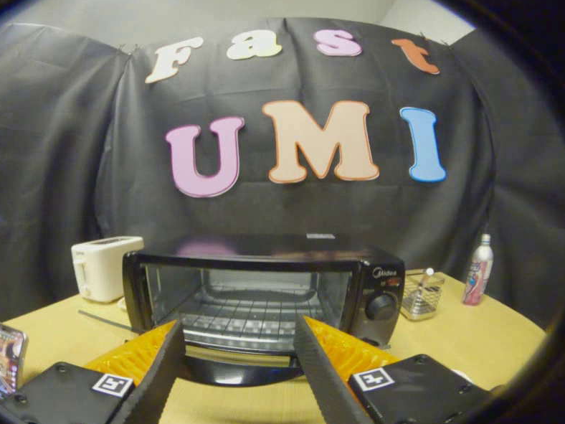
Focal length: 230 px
Depth reading at point (165,123) in centimeters?
74.9
From the camera, how far is point (394,134) in centimeters?
67.8
Tell me how far into the scene point (78,209) sits, measured from the camera. Use centimeters.
65.6
I need to know: is point (323,173) nearer the camera than point (252,262) is? Answer yes or no.
No
Depth to point (206,219), please. Use centimeters.
73.8
Give the 3D distance separating point (252,262) and point (394,134). Use centimeters.
70.3
What distance is point (67,205) from the camera at in centimeters?
60.6
